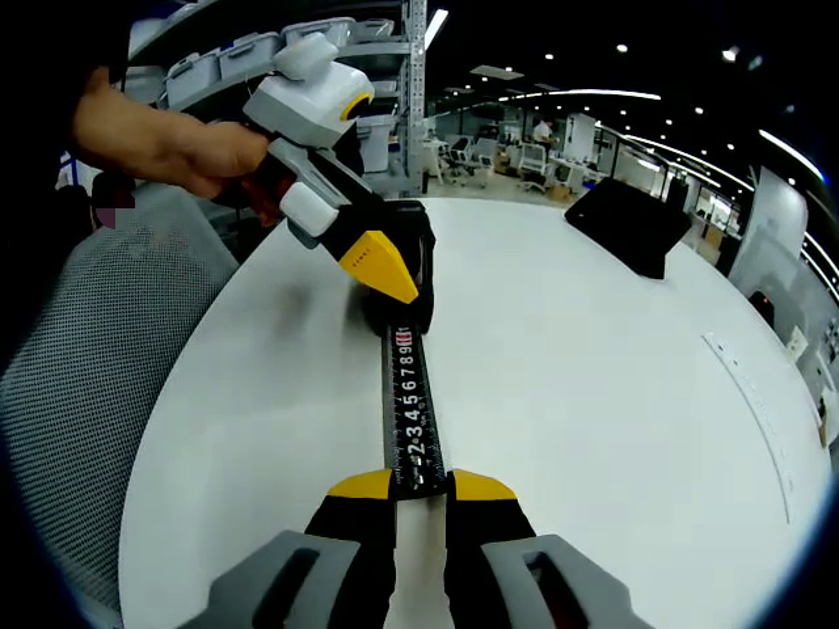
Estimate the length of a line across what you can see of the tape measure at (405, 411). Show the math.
Actual size ≈ 2.6 cm
Opposite edges: (385, 415), (432, 406)
Apparent size = √((432 - 385)² + (415 - 406)²) = 48 px
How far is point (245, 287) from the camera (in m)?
0.268
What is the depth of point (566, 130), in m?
3.709
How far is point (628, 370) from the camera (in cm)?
17.8
